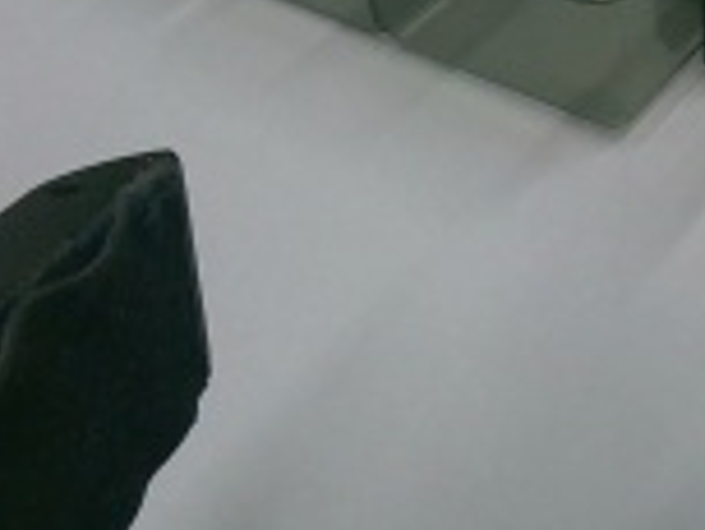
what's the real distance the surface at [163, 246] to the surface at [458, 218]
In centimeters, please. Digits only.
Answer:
10.4
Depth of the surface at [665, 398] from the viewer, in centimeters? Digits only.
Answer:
15.0
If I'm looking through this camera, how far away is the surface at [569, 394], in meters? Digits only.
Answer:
0.155
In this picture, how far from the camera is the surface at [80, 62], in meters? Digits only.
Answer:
0.251
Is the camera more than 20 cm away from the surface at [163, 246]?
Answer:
nope
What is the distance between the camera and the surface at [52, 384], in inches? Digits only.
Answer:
3.0
